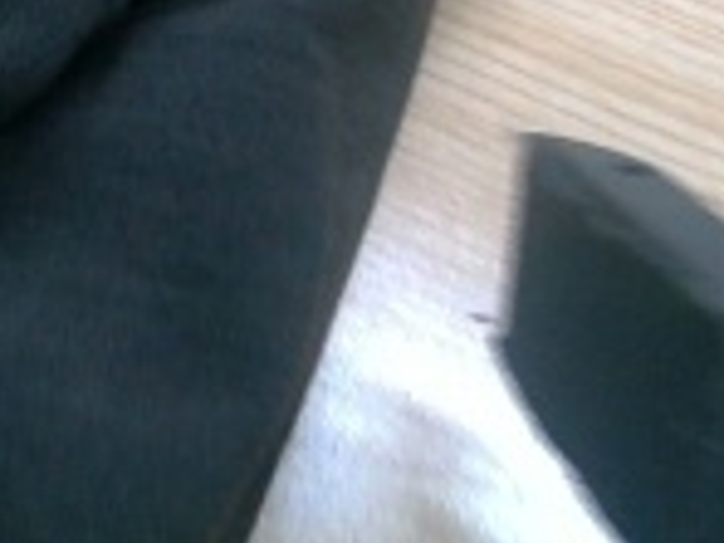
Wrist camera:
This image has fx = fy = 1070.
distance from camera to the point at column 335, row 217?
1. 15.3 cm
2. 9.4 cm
1

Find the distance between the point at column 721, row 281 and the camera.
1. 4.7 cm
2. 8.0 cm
2

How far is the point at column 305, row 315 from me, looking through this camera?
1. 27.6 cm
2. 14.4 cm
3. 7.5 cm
2

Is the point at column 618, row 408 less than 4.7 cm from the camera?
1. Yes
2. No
2

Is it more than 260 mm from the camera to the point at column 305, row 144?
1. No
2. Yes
1

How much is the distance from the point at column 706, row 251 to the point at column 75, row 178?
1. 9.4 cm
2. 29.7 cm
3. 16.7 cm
1

